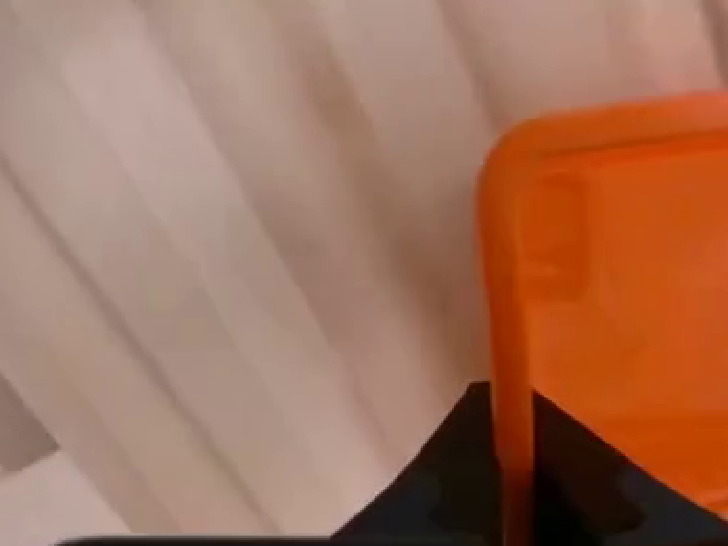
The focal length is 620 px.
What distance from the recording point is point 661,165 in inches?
4.81

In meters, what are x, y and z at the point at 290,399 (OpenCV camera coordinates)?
(-0.016, 0.028, 0.140)

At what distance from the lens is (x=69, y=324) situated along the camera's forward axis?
0.13 m

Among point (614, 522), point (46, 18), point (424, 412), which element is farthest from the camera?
point (424, 412)

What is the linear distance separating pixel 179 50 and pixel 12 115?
32 millimetres

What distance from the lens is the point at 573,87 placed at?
0.12 meters

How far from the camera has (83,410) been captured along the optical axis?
0.14 meters

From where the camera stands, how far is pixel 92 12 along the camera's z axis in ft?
0.39

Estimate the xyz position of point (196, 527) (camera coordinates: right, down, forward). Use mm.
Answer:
(-38, 59, 147)

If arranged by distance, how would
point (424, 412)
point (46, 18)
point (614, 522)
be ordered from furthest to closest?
point (424, 412) → point (46, 18) → point (614, 522)

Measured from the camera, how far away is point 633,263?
5.05 inches

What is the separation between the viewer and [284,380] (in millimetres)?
139

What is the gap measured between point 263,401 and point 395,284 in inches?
1.54

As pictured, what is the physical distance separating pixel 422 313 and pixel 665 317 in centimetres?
5.5

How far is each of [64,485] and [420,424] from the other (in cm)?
7.9

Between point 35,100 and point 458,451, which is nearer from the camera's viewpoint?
point 458,451

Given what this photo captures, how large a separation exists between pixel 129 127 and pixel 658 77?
10.6cm

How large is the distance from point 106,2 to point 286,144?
39 mm

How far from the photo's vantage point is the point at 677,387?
0.14 m

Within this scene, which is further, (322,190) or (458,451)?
(322,190)

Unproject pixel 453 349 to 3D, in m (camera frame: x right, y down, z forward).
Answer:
(0.020, 0.017, 0.138)

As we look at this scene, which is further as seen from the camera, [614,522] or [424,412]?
[424,412]

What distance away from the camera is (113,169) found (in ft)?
0.41
